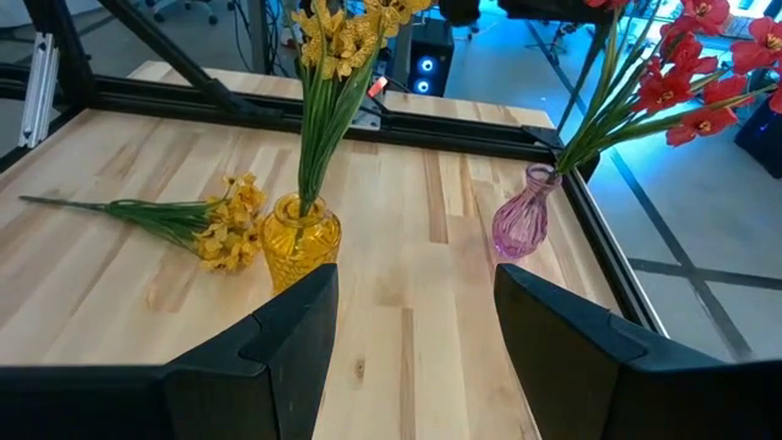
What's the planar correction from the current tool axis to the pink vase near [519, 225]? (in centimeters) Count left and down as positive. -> [-13.3, 10.7]
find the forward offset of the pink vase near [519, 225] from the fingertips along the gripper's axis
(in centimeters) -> 30.8
